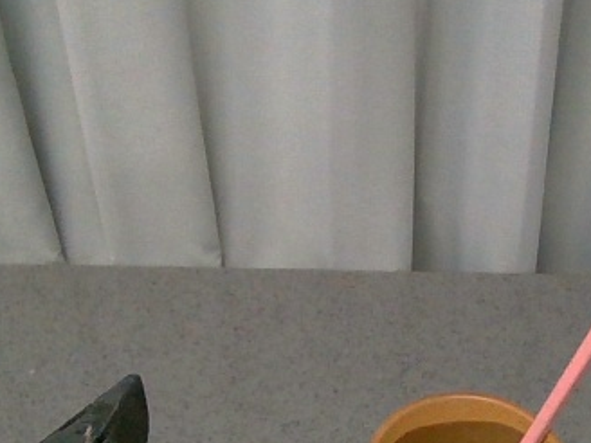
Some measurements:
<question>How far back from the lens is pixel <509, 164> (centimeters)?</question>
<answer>Roughly 57.4 centimeters.</answer>
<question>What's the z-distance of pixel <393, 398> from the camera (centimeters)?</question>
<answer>The camera is 49.1 centimeters from pixel <393, 398>.</answer>
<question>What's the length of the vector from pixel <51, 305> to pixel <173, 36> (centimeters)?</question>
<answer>Looks like 24.2 centimeters.</answer>
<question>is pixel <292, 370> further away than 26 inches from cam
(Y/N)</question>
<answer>N</answer>
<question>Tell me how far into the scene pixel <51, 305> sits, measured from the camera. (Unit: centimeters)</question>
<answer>61.1 centimeters from the camera.</answer>
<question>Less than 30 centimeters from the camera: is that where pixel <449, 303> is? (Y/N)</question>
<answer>N</answer>
